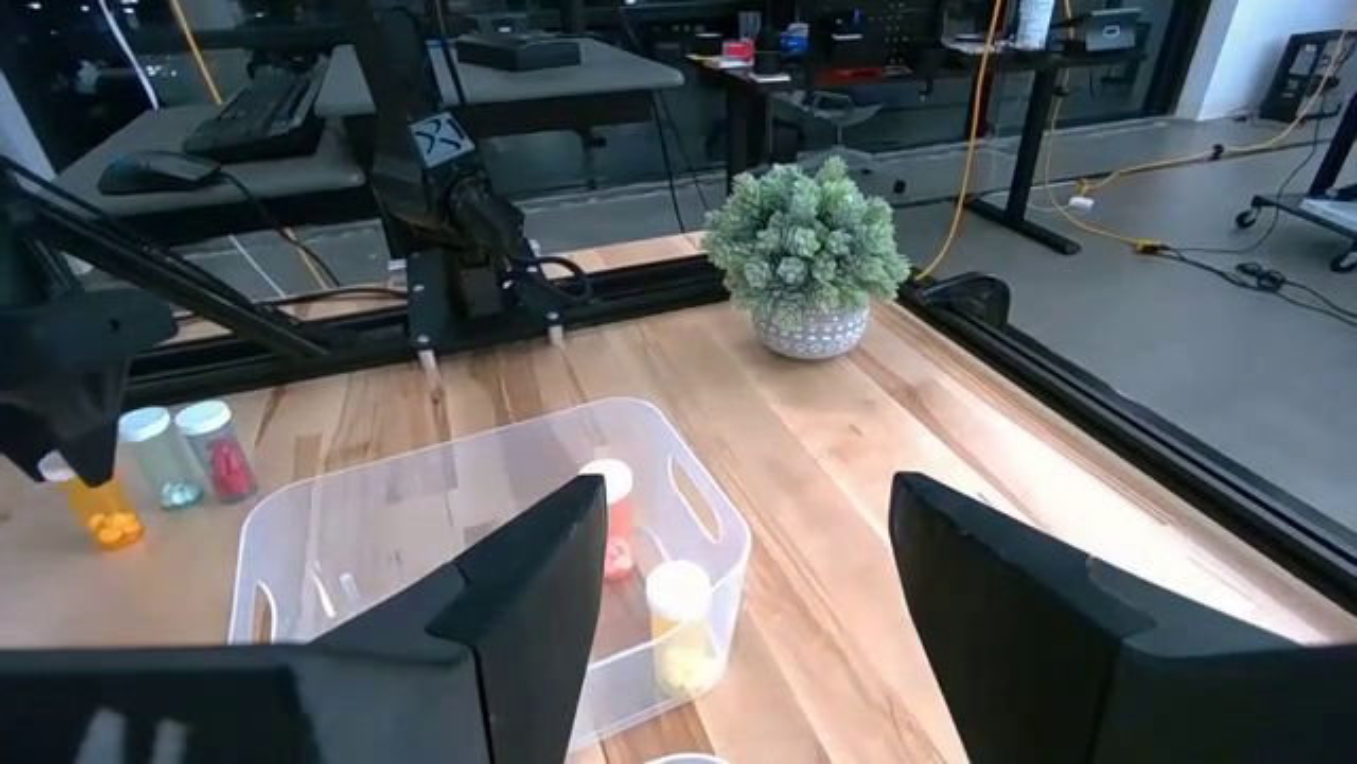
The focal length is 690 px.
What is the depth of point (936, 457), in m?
0.437
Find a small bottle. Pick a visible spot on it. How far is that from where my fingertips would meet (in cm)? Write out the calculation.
Where the fingertips would meet: at (758, 500), depth ≈ 10.9 cm
Small bottle: at (204, 421), depth ≈ 39.4 cm
Forward = object depth - fingertip depth = 39.4 - 10.9 = 28.5 cm
Right of the fingertips ≈ -29.1 cm
Down from the fingertips ≈ 0.4 cm
Distance = sqrt(forward^2 + right^2 + down^2) = sqrt(28.5^2 + (-29.1)^2 + 0.4^2) = 40.7 cm
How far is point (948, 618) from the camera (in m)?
0.086
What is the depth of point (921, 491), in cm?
9.6
